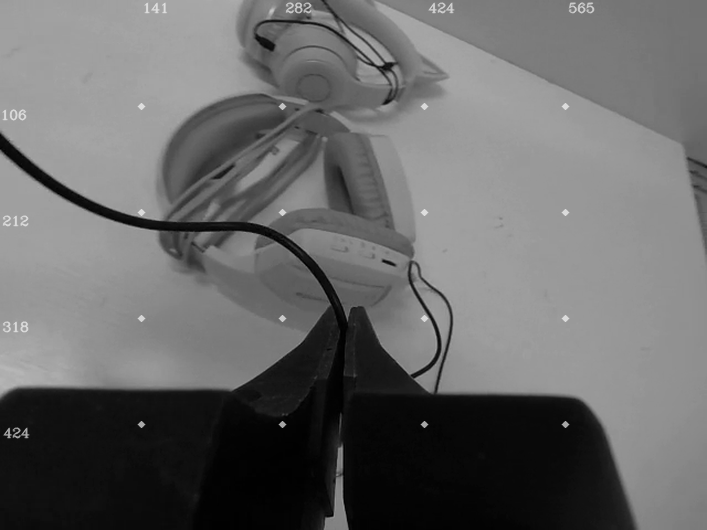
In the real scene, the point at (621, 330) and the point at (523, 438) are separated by 50.0 centimetres, point to point.
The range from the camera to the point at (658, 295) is 49.5 centimetres.
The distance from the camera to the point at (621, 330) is 45.4 centimetres.
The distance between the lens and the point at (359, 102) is 44.8 centimetres.
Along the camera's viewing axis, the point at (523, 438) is 3.1 centimetres out.
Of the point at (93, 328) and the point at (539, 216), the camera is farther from the point at (539, 216).
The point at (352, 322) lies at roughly 12.4 centimetres from the camera.
